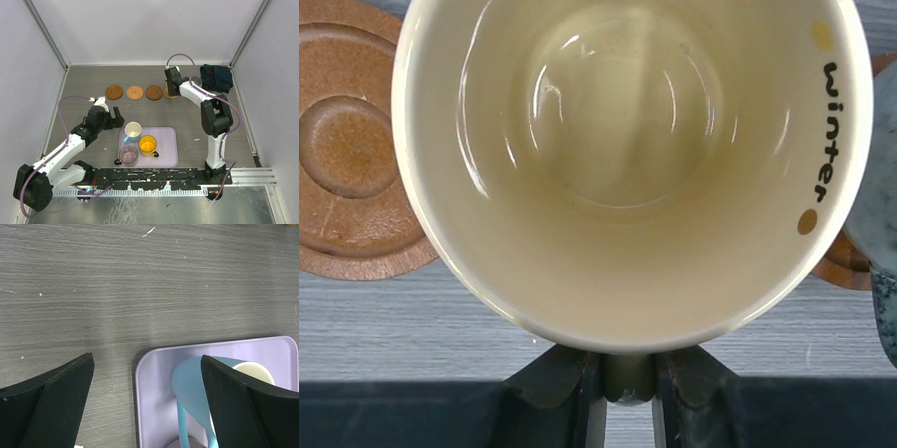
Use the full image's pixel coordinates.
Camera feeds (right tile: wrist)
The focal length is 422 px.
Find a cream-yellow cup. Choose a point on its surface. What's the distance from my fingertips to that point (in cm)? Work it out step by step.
Where the fingertips would meet: pixel (629, 312), depth ≈ 14.9 cm
Cream-yellow cup: pixel (631, 160), depth ≈ 14.5 cm
Ahead = object depth − fingertip depth = 14.5 − 14.9 = -0.4 cm
Right of the fingertips ≈ 0.1 cm
Down from the fingertips ≈ -5.3 cm
Straight-line distance = √(ahead² + right² + down²) = √((-0.4)² + 0.1² + (-5.3)²) = 5.3 cm
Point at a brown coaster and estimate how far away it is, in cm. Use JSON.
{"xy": [352, 182], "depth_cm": 17.3}
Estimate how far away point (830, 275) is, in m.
0.203
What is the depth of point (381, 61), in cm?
16.2
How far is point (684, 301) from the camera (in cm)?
9.6
